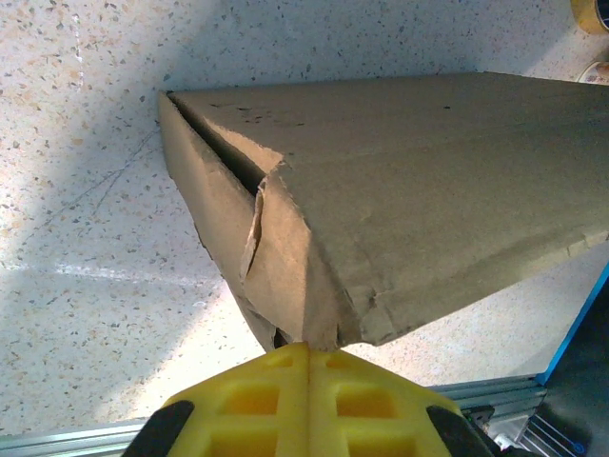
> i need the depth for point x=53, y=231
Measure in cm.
Looking through the camera, point x=53, y=231 is about 21.6 cm away.
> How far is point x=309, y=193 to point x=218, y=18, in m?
The distance separating point x=309, y=193 and point x=218, y=18 is roughly 0.169 m.
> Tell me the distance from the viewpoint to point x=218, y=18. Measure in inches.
Point x=218, y=18 sits 8.5 in from the camera.
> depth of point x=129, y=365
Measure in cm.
Seen from the camera, point x=129, y=365 lies at a depth of 27.3 cm.
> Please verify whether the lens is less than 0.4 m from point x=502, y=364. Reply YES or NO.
NO.
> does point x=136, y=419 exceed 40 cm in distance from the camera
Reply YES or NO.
NO.
